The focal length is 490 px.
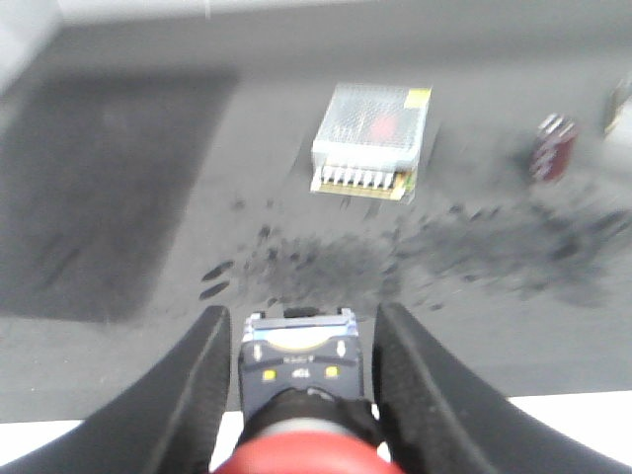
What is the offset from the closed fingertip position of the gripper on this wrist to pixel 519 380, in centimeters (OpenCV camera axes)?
(13.8, 7.6, 19.5)

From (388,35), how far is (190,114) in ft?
1.097

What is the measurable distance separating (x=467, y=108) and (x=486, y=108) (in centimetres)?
2.1

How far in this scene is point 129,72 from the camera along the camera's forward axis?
71.9 cm

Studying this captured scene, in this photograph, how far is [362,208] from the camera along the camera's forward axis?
451 millimetres

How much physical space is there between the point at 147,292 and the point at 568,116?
47.1 cm

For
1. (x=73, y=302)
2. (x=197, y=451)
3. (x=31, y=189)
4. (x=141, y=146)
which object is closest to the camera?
(x=197, y=451)

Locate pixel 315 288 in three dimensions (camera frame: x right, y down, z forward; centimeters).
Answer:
(0.9, 5.8, 38.5)

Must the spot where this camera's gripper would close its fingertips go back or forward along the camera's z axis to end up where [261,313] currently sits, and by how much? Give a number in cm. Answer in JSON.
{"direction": "forward", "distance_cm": 16.9}

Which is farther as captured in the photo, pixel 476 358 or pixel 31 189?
pixel 31 189

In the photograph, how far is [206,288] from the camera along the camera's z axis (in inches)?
15.51

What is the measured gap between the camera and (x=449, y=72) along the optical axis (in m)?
0.637

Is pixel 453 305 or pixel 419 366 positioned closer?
pixel 419 366

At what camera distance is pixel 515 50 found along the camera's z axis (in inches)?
26.32

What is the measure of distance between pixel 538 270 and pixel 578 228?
0.208ft

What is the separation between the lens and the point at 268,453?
0.081 metres

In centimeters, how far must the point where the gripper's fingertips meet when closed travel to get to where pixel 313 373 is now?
1.5

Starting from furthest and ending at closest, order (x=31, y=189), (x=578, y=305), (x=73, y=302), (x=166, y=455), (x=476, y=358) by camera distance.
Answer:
(x=31, y=189), (x=73, y=302), (x=578, y=305), (x=476, y=358), (x=166, y=455)

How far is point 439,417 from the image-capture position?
0.247 ft

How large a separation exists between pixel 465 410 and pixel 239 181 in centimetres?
43.8

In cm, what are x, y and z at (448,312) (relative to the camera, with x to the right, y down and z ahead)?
(10.6, 7.1, 35.9)

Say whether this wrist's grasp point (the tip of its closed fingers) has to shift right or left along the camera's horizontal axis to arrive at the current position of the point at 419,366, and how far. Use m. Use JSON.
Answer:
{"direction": "right", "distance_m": 0.021}

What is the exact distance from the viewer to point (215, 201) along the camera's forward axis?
47.6cm

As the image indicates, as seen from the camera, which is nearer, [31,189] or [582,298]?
[582,298]

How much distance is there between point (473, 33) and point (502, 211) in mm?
398

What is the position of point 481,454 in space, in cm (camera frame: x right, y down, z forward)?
(2.3, 3.1, 6.3)

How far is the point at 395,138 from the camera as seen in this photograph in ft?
1.530
